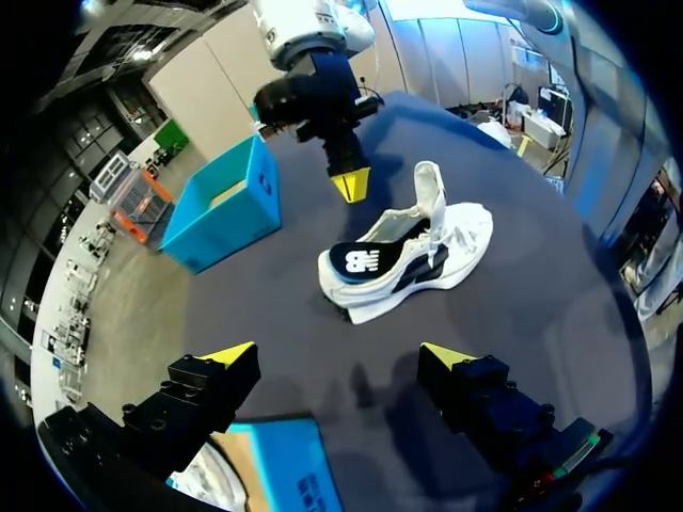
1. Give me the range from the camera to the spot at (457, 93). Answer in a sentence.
The estimated depth of the spot at (457, 93) from the camera is 1.71 metres.
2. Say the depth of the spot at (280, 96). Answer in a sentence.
In camera coordinates, the spot at (280, 96) has a depth of 0.15 metres.
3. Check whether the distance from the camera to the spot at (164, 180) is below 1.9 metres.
No.
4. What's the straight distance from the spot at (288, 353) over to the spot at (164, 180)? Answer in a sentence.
In the real scene, the spot at (288, 353) and the spot at (164, 180) are separated by 6.98 metres, point to point.
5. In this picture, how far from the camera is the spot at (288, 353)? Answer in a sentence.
The camera is separated from the spot at (288, 353) by 0.35 metres.
